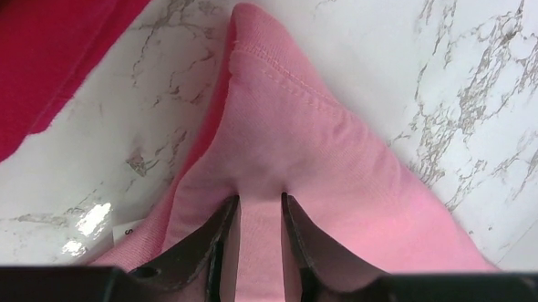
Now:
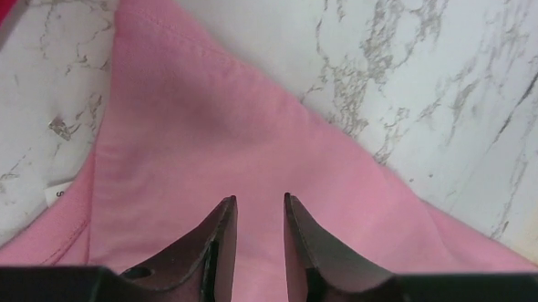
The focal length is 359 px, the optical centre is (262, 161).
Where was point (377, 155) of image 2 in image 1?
[446, 206]
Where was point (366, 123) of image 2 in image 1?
[442, 174]
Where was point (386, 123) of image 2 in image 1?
[461, 175]
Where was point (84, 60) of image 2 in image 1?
[176, 92]
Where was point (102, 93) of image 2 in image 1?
[188, 128]
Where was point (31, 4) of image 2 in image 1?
[131, 26]
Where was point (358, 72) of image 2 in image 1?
[449, 121]
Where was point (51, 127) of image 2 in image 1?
[128, 161]
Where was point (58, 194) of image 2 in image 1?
[127, 232]
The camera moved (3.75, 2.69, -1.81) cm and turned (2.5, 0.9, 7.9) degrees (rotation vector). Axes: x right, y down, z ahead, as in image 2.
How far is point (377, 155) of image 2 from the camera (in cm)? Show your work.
Same point in image 1: (446, 206)
Lens distortion: small
Corrected for the turn = (446, 206) rotated by (-2.5, -0.9, -7.9) degrees = (445, 196)
Disparity in x = 445 - 377 = 68 px
Pixels from centre = 445 - 262 = 183 px
Depth = (focal length * move right - pixels from centre * move ahead) / disparity = (359 * 3.75 - 183 * (-1.81)) / 68 = (1346.25 - (-331.23)) / 68 = 1677.48 / 68 = 24.7 cm
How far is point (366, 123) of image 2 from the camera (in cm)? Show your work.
Same point in image 1: (442, 174)
Lens distortion: small
Corrected for the turn = (442, 174) rotated by (-2.5, -0.9, -7.9) degrees = (436, 165)
Disparity in x = 436 - 366 = 70 px
Pixels from centre = 436 - 262 = 174 px
Depth = (focal length * move right - pixels from centre * move ahead) / disparity = (359 * 3.75 - 174 * (-1.81)) / 70 = (1346.25 - (-314.94)) / 70 = 1661.19 / 70 = 23.7 cm
